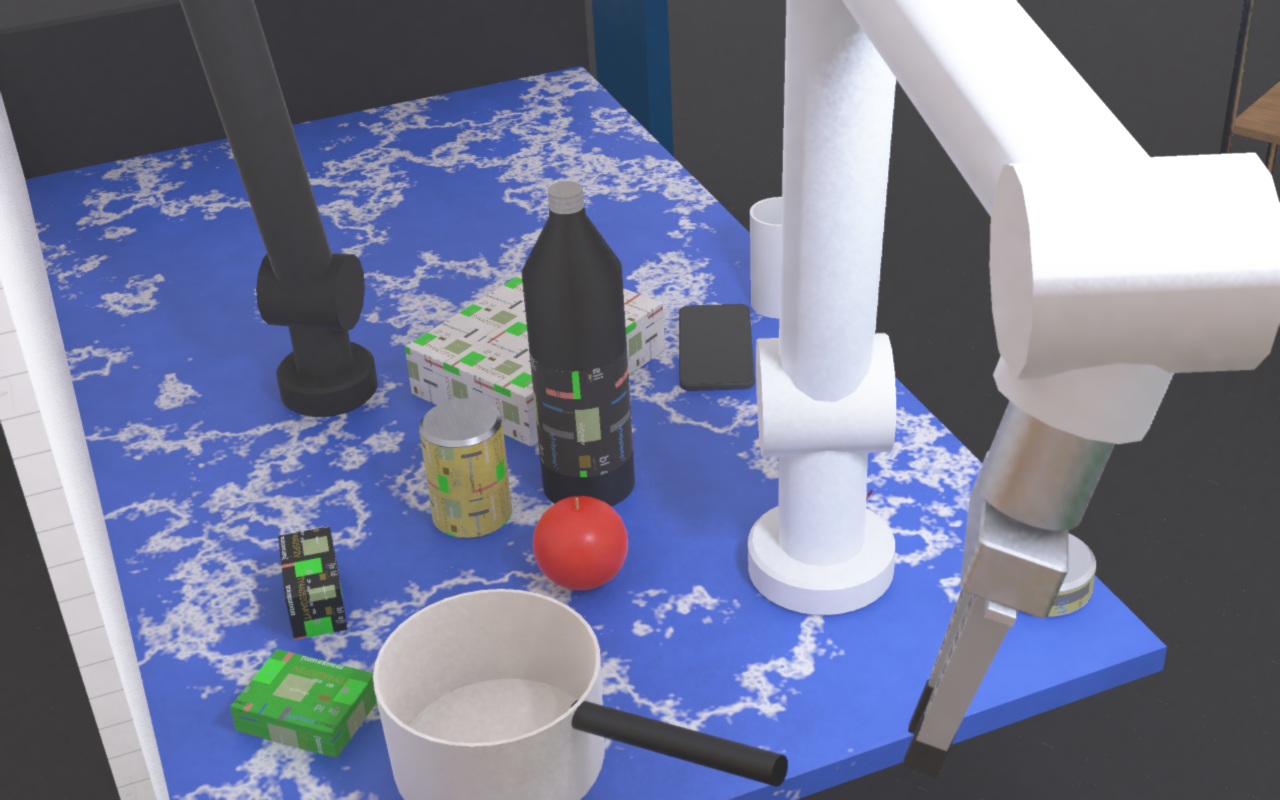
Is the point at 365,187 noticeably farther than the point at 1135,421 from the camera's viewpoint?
Yes

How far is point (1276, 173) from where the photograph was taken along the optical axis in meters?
3.391

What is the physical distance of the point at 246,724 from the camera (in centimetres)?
133.0

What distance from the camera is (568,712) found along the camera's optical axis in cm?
120.8

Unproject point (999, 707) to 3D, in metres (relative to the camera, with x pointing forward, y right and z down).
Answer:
(1.331, 0.285, 0.244)

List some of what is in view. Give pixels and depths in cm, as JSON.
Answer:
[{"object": "box", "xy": [305, 703], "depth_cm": 132.4}]

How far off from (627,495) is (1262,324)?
36.00 inches

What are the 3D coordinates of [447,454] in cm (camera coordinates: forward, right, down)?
(147.6, -16.9, 4.8)

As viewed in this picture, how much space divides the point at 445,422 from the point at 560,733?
380 mm

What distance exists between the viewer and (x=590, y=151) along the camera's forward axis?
2194 millimetres

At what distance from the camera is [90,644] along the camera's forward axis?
959 millimetres

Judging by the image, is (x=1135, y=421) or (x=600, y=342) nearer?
(x=1135, y=421)

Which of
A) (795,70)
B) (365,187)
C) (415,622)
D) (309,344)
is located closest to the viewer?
(795,70)

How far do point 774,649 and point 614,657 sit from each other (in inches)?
5.23

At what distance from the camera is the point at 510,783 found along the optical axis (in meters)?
1.211

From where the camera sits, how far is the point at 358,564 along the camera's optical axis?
4.953 ft

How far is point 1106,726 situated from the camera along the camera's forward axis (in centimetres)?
215.2

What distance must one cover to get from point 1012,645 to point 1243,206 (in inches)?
29.01
